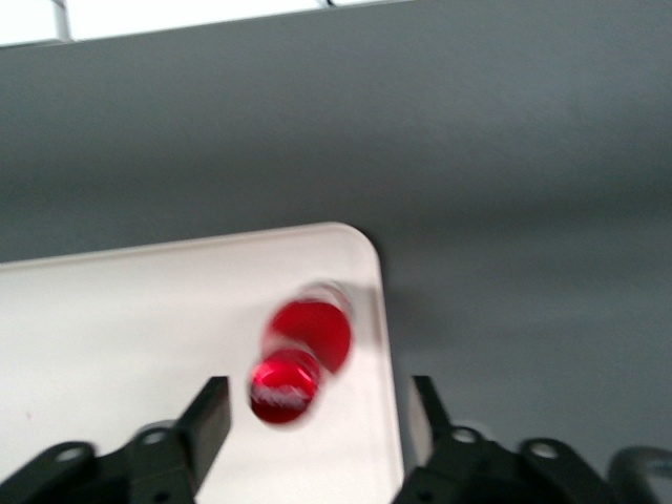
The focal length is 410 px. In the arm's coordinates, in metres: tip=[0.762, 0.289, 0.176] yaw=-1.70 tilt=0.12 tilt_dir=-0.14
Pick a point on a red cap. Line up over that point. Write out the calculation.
Red cap: pixel (286, 378)
Where the gripper would land: (315, 389)
Error right in the picture: about -0.011 m
Error up in the picture: about 0.005 m
Picture right, in the arm's axes = (cos(yaw), sin(yaw)) = (cos(-1.70), sin(-1.70)) = (-0.129, -0.992)
Picture up, in the arm's axes = (-sin(yaw), cos(yaw)) = (0.992, -0.129)
Move = error right * picture right + error up * picture up = -0.011 * (-0.129, -0.992) + 0.005 * (0.992, -0.129) = (0.006, 0.010) m
Target = tip + move = (0.762, 0.289) + (0.006, 0.010) = (0.768, 0.299) m
Length of the move = sqrt(0.006^2 + 0.010^2) = 0.012 m
Lined up before the move (within 0.02 m)? 0.012 < 0.02, so yes
